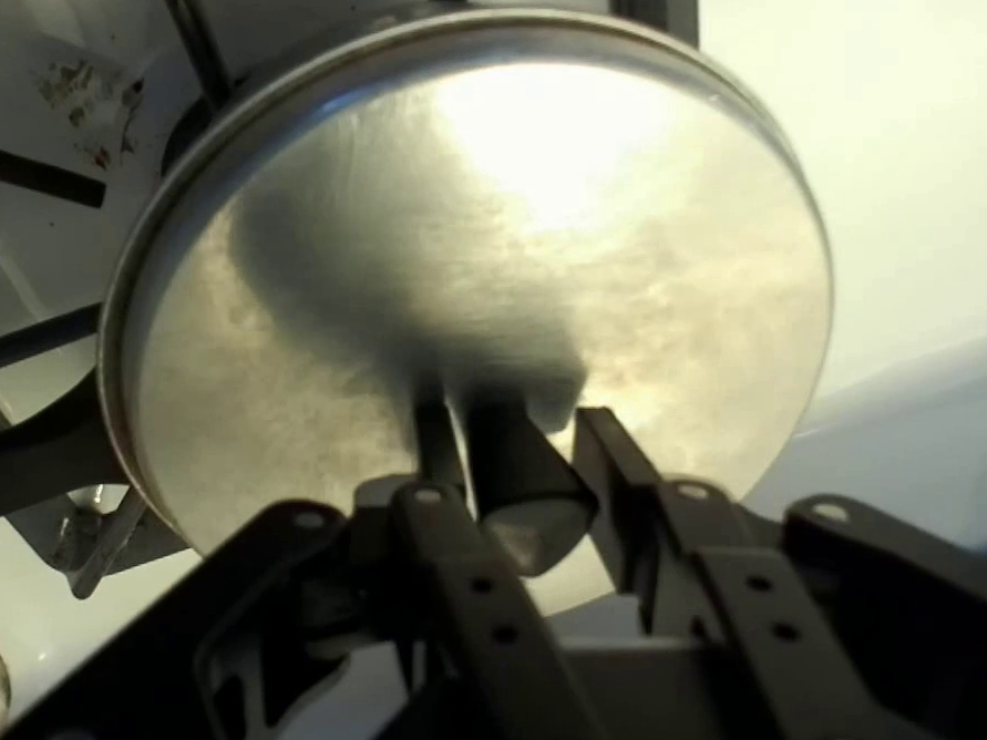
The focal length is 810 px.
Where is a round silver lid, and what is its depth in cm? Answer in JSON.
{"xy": [496, 206], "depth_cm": 14.7}
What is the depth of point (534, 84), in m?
0.136
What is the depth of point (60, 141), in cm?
24.6
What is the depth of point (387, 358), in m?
0.161
